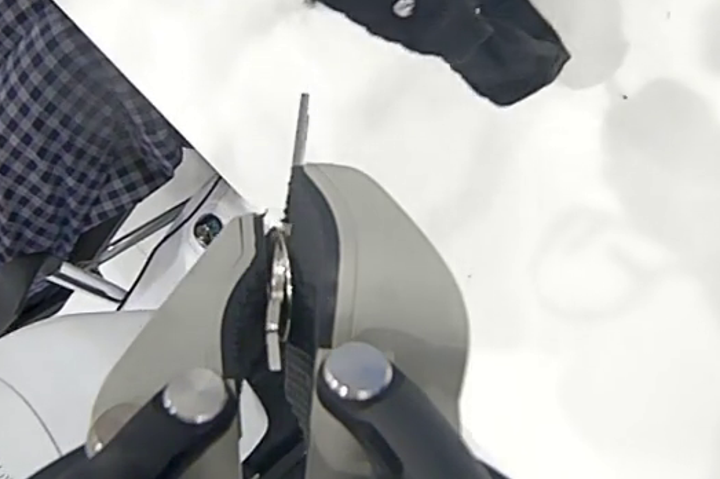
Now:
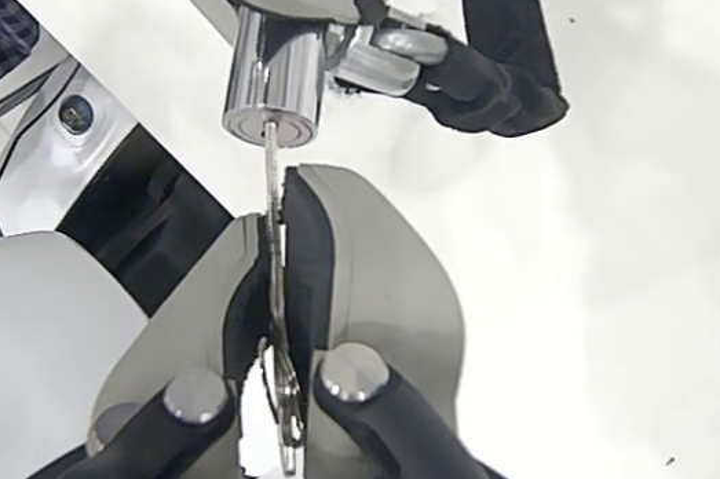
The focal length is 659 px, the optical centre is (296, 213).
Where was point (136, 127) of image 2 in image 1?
hidden
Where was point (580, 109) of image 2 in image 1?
[638, 171]
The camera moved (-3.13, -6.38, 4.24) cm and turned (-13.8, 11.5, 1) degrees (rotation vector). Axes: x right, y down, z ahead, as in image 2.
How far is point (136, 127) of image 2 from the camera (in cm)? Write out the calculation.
In image 1: hidden, so can't triangulate
Depth by eye: about 78.0 cm
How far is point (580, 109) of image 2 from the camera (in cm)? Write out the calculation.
In image 1: (638, 171)
Lens distortion: too large to triangulate
Depth by eye: about 34.1 cm
